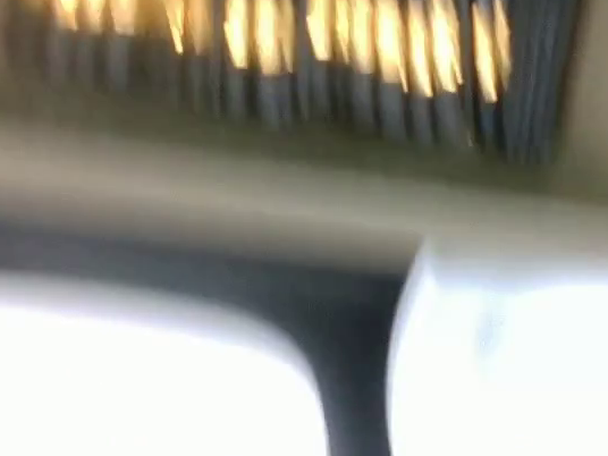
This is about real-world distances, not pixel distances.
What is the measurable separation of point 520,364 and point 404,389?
3.7 cm

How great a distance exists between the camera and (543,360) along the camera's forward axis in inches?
12.58

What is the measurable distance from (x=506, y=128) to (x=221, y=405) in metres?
0.119

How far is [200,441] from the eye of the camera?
31.2cm

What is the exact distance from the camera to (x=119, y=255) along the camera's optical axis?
30.7cm

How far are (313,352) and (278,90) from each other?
79 millimetres

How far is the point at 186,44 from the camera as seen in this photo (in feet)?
0.987

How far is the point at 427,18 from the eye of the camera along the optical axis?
30.5cm

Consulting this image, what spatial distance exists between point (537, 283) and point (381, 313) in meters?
0.050

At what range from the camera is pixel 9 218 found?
11.97 inches

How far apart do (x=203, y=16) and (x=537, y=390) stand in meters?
0.153

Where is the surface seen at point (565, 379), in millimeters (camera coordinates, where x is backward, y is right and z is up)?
(-321, 83, -48)

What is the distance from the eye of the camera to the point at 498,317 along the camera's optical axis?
316 mm

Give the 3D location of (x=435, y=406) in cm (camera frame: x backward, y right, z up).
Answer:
(-31.9, 4.1, -5.6)

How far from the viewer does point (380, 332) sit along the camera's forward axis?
315mm

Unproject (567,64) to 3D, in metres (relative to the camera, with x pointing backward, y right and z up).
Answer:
(-0.307, 0.080, 0.050)

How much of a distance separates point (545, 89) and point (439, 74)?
0.108 feet

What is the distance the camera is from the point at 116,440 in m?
0.310
